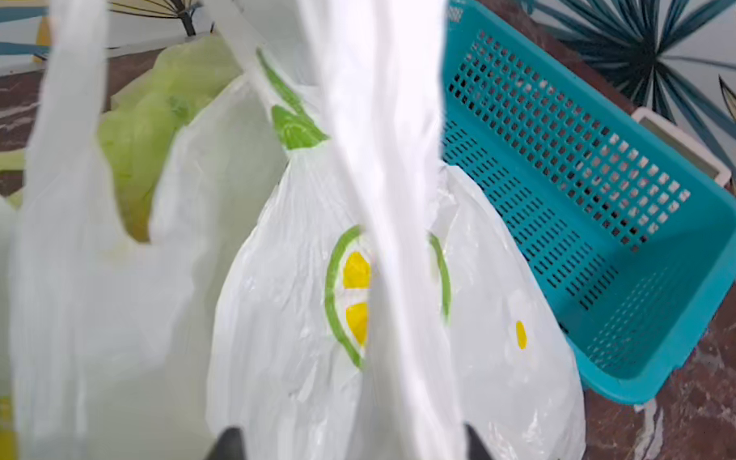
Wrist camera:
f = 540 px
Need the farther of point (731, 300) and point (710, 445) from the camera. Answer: point (731, 300)
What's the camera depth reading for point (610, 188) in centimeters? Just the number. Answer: 54.8
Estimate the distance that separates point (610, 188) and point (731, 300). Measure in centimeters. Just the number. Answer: 15.9
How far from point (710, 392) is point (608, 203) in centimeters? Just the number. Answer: 16.9
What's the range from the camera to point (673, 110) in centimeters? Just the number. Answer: 75.6
